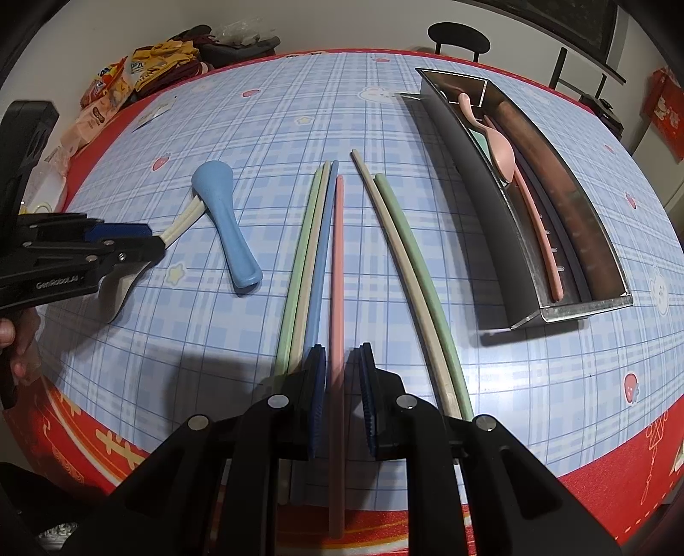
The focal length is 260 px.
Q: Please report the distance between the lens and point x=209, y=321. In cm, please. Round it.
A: 14
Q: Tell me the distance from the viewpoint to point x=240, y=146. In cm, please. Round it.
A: 22
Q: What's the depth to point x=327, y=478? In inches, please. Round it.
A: 4
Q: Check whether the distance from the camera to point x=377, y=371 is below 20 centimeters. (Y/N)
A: Y
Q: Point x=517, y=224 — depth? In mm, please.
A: 112
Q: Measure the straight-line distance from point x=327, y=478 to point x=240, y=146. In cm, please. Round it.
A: 27
